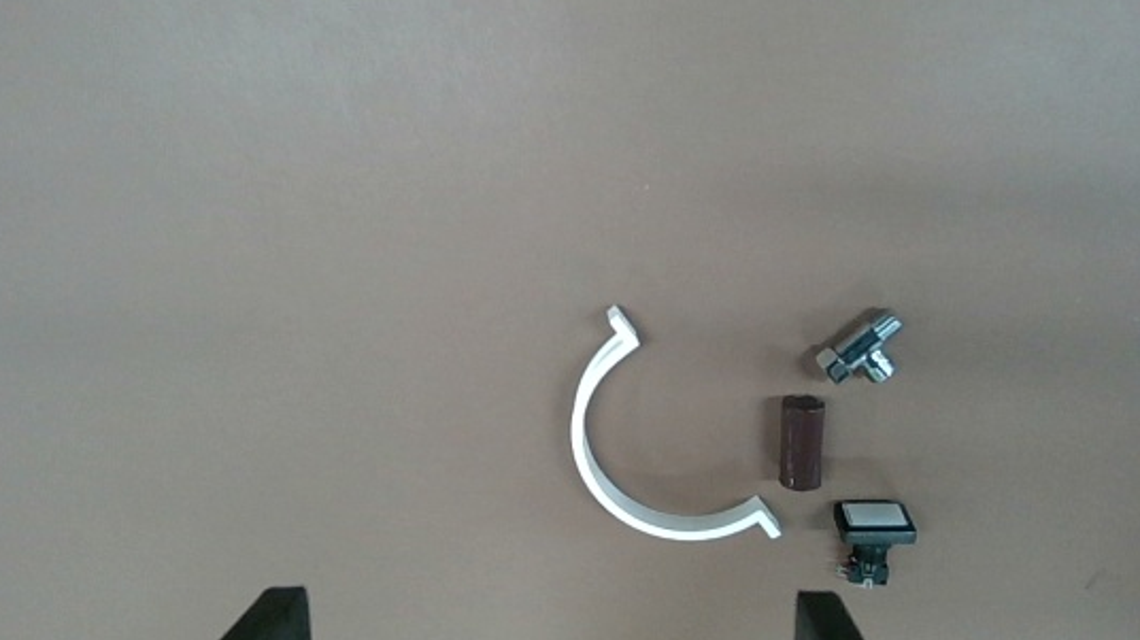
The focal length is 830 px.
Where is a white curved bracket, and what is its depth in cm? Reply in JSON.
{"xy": [751, 513], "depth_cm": 58.1}
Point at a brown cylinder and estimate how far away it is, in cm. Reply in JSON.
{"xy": [802, 411], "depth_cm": 55.1}
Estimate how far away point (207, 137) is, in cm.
54.4
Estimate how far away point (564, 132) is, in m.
0.535
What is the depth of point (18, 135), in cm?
54.9
